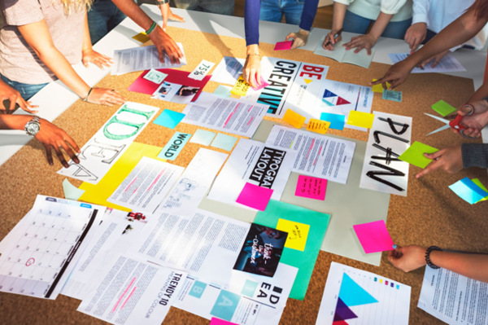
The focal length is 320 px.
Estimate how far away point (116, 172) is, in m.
0.931
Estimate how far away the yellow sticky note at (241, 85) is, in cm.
121.9
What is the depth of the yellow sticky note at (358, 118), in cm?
108.1
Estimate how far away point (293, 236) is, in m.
0.791
